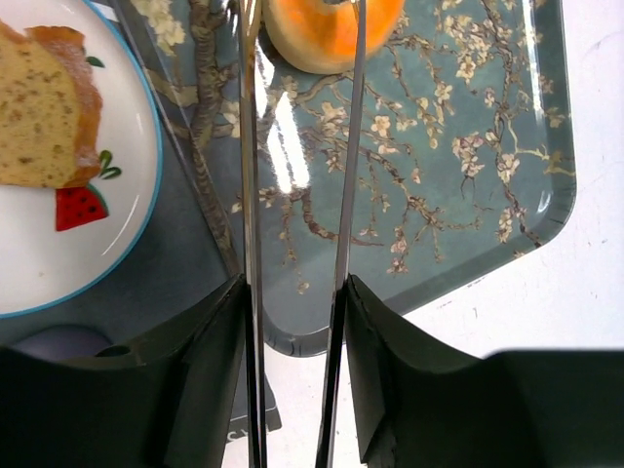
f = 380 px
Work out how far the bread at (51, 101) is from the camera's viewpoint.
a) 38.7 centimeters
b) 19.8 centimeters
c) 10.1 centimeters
b) 19.8 centimeters
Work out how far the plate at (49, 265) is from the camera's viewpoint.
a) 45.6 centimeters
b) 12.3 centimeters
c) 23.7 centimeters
c) 23.7 centimeters
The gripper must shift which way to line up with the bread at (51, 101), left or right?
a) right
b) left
b) left
